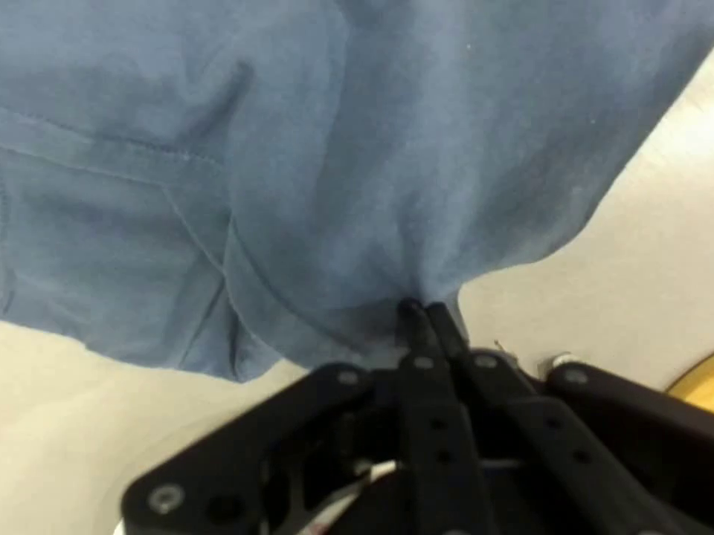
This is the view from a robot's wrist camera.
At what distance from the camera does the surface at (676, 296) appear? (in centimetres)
31.6 cm
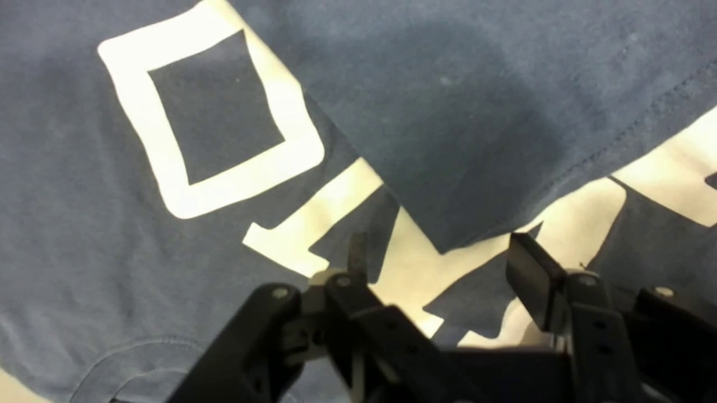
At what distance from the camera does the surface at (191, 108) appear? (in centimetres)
17.0 cm
